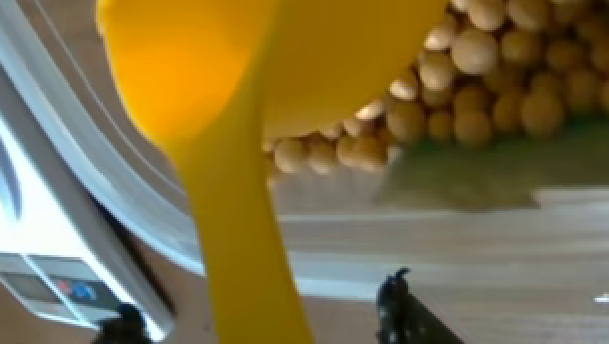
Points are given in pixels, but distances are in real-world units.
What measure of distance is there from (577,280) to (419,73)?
4.1cm

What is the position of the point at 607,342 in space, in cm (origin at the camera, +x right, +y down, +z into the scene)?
(8.1, 4.6, 18.7)

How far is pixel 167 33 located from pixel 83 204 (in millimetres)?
218

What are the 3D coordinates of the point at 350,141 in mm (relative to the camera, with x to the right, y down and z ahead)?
(8, -6, 118)

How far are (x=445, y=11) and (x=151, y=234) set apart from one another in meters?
0.074

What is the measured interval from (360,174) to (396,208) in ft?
0.042

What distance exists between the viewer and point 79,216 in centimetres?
29.4

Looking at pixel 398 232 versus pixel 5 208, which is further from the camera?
pixel 5 208

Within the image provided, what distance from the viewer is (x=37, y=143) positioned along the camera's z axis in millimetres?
281

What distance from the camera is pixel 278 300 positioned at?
71 millimetres

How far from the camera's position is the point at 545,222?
0.288 ft

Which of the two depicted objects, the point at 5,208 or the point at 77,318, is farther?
the point at 77,318

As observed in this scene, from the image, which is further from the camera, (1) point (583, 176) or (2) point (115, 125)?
(2) point (115, 125)

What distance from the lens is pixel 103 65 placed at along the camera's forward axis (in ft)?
0.442

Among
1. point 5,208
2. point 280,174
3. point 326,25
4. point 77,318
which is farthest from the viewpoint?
point 77,318

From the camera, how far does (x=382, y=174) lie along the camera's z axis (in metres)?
0.113

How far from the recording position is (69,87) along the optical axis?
0.133m

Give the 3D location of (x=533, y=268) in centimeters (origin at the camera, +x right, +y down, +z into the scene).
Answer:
(2.9, 1.2, 8.7)

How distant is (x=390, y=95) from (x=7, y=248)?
0.316m

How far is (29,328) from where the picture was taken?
1.663 ft

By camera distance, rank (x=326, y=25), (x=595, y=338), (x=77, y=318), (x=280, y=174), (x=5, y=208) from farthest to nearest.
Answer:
(x=77, y=318) > (x=5, y=208) > (x=595, y=338) > (x=280, y=174) > (x=326, y=25)

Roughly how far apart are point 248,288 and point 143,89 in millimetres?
39

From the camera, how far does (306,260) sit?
0.376 feet
